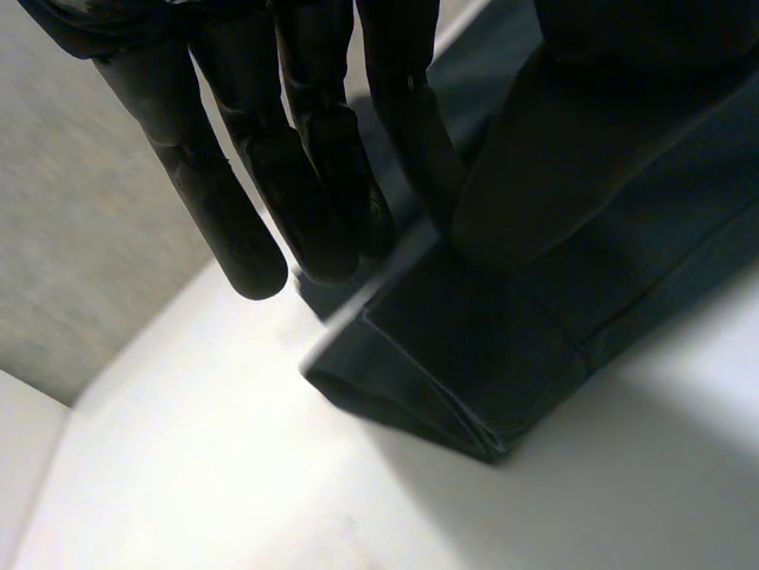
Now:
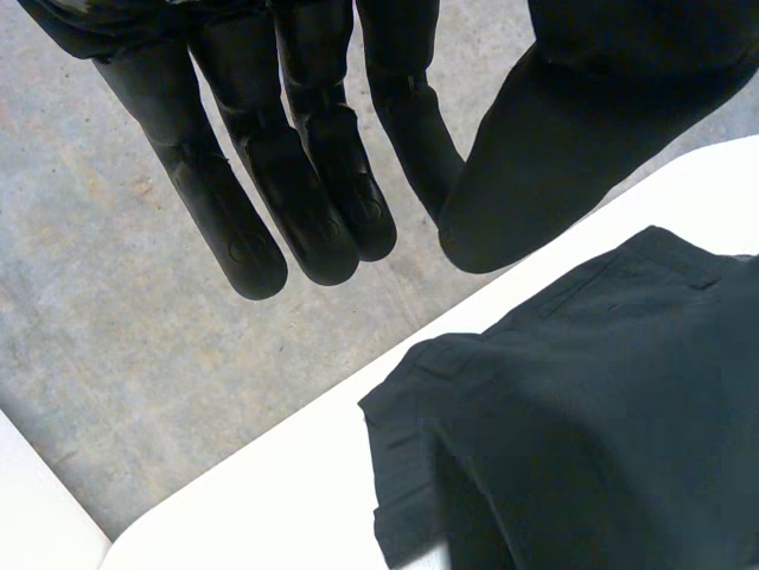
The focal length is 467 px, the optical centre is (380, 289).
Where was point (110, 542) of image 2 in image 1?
[69, 408]
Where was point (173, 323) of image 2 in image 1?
[52, 168]
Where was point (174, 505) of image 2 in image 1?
[123, 360]
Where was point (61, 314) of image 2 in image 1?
out of view
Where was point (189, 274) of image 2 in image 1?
[49, 104]
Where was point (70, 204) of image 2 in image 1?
out of view
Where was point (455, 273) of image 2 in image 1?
hidden
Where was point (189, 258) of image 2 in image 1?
[40, 82]
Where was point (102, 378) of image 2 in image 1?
out of view
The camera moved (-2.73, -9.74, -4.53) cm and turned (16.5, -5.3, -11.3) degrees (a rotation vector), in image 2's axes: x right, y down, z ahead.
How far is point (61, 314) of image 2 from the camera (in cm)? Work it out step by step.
Match in image 1: out of view, so can't triangulate
Depth ≈ 63.8 cm
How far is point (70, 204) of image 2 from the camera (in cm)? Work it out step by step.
Match in image 1: out of view, so can't triangulate
Depth ≈ 63.2 cm
